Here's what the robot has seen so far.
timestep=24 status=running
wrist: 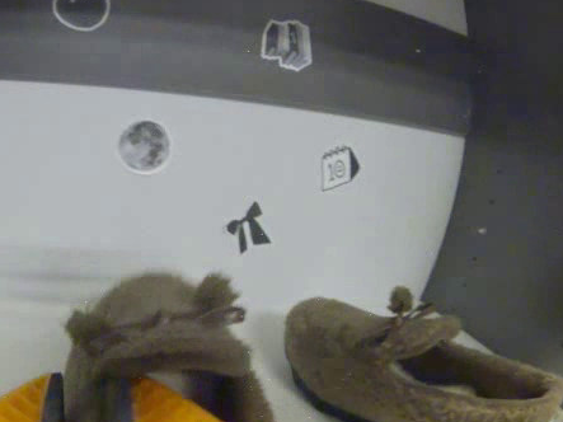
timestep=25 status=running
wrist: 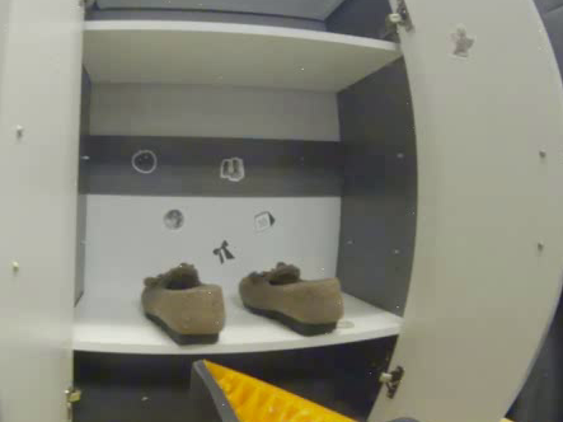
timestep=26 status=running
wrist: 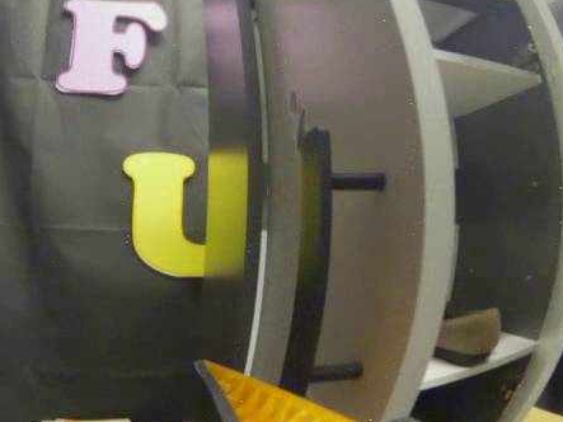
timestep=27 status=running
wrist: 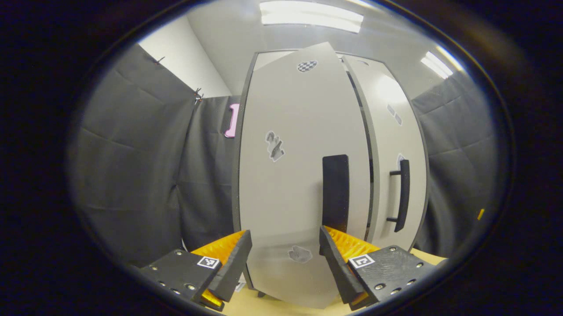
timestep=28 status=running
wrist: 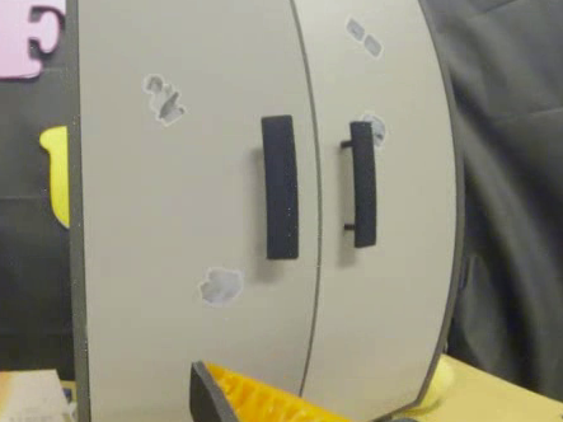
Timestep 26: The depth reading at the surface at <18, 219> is 31.8 inches.
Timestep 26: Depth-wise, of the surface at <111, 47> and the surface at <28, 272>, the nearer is the surface at <28, 272>.
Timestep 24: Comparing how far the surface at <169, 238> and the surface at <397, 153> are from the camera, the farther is the surface at <397, 153>.
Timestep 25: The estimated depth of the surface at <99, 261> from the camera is 26.3 inches.
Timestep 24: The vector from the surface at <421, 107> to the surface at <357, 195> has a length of 4.3 inches.
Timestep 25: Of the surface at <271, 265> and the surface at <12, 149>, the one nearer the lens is the surface at <12, 149>.
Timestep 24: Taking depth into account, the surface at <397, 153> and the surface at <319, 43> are 5.0 inches apart.
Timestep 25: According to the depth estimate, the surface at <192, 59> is 23.1 inches from the camera.
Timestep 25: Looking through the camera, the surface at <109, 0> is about 24.4 inches away.
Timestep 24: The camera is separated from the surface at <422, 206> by 15.5 inches.
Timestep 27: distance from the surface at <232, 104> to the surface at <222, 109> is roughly 4.2 inches
